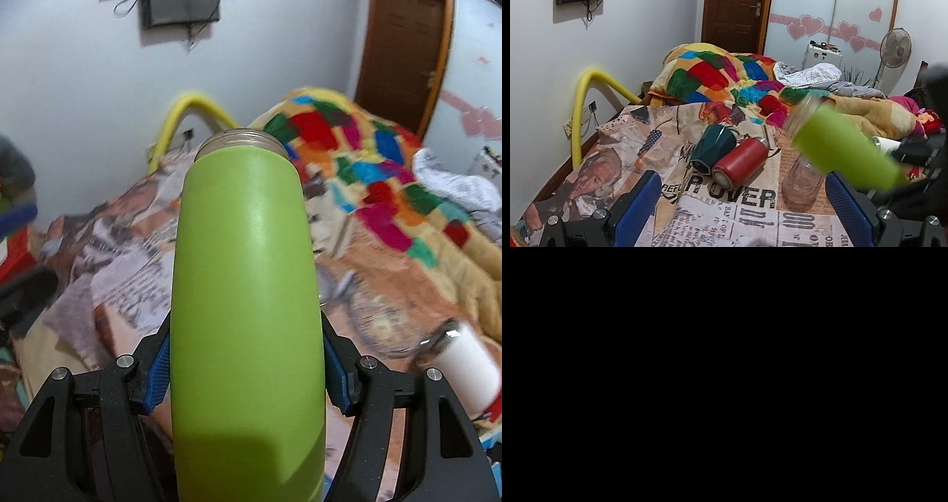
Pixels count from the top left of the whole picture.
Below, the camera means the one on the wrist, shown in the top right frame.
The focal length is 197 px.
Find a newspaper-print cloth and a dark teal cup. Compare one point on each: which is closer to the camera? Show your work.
Newspaper-print cloth: pixel (730, 237), depth ≈ 26.6 cm
Dark teal cup: pixel (711, 150), depth ≈ 35.5 cm
Depths: 26.6 < 35.5
Closer to the camera: newspaper-print cloth
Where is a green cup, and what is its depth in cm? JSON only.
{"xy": [845, 150], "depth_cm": 16.1}
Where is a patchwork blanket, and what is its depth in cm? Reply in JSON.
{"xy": [730, 79], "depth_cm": 86.6}
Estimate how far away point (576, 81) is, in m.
0.85
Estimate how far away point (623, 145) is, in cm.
45.3
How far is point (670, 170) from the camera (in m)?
0.51
